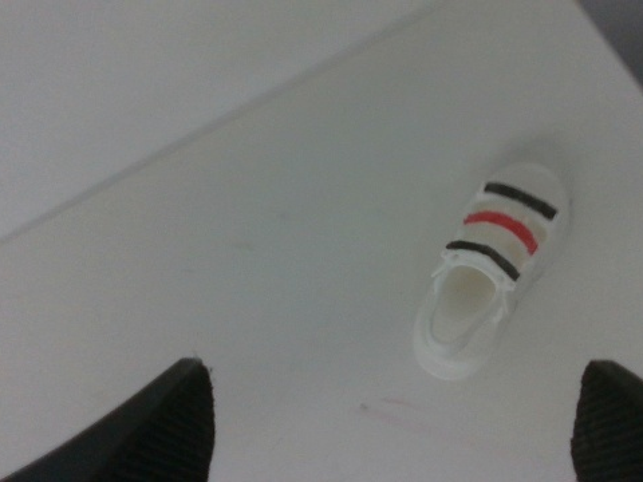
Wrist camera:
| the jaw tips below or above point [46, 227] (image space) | below |
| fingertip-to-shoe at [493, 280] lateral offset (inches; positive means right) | 2.5 |
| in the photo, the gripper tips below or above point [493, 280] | below |
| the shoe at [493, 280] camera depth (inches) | 12.2 |
